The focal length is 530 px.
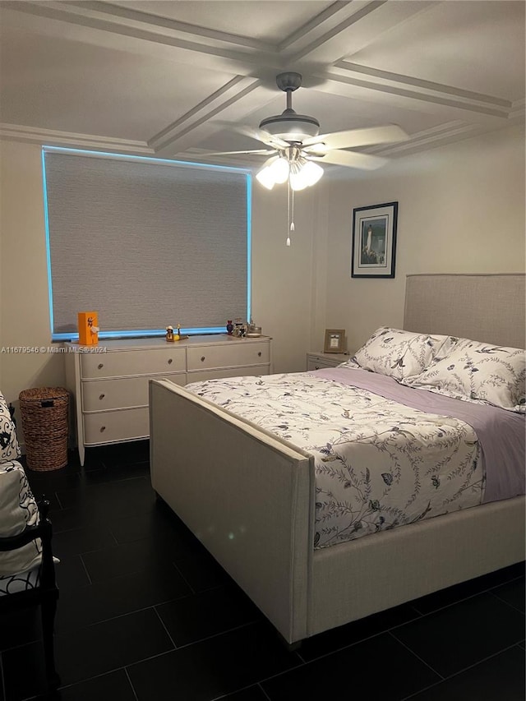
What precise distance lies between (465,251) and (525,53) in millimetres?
1539

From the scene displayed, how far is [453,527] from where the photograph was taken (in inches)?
92.2

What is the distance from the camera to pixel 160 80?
9.02 feet

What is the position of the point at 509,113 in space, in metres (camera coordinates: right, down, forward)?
(1.50, -1.44, 3.22)

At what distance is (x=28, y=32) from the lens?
2225mm

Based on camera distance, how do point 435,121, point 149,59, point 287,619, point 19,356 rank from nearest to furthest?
point 287,619 → point 149,59 → point 435,121 → point 19,356

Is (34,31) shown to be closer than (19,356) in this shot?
Yes

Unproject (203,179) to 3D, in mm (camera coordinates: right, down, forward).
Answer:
(-527, -1511, 4680)

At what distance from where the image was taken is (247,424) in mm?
2396

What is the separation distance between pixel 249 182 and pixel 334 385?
239cm

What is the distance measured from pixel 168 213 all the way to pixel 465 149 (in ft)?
7.86

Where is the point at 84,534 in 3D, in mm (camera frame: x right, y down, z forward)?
(-997, 1026, 2951)

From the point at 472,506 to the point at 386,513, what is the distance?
0.53 meters

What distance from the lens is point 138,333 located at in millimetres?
4570

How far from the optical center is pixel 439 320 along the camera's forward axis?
13.0 feet

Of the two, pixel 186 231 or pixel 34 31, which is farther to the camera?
pixel 186 231

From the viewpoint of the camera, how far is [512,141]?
343 cm

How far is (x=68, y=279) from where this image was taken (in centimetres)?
422

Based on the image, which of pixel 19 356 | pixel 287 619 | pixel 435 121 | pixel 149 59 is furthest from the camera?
pixel 19 356

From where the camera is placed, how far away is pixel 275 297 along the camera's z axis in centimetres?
515

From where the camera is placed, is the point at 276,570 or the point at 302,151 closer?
the point at 276,570

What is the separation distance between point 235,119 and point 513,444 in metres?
2.48

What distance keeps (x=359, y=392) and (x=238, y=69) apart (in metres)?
1.85
